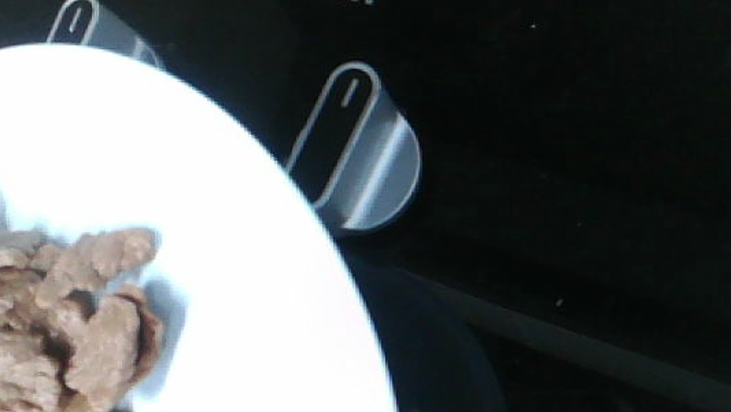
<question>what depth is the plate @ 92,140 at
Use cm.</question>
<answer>14</answer>
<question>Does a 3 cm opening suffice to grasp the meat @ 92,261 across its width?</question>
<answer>yes</answer>
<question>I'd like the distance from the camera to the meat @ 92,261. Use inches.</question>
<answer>6</answer>
